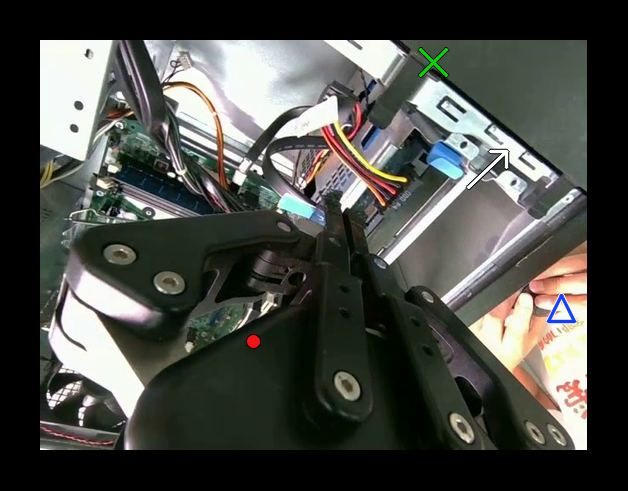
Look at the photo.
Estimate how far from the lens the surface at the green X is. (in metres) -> 0.113
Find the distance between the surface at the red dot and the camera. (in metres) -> 0.072
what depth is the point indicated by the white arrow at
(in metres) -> 0.139
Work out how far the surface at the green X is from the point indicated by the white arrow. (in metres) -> 0.053
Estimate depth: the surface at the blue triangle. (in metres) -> 0.366
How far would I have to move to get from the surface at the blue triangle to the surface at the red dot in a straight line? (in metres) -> 0.413
